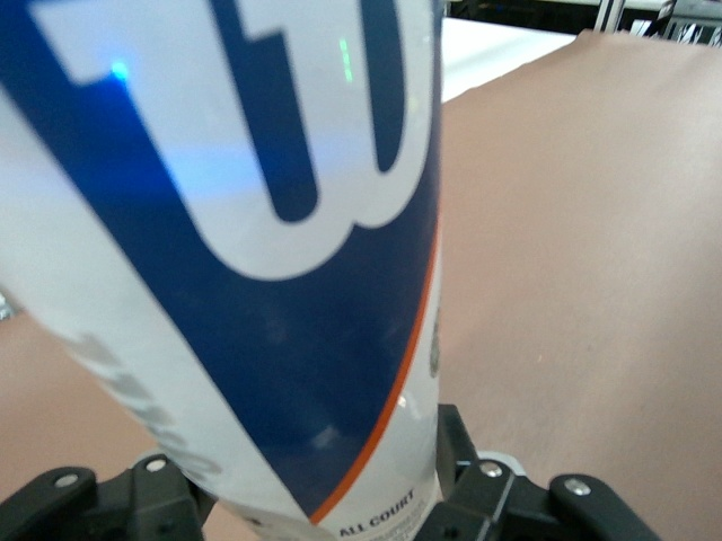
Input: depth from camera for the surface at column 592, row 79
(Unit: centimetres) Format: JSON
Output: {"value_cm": 76.7}
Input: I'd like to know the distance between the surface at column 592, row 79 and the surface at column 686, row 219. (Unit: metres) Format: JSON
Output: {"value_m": 0.457}
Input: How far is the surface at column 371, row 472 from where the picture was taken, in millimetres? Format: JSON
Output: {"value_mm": 90}
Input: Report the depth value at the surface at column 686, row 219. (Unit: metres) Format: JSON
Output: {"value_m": 0.427}
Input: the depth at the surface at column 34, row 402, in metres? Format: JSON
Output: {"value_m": 0.273}
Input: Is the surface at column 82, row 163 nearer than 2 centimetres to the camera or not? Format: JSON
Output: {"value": false}
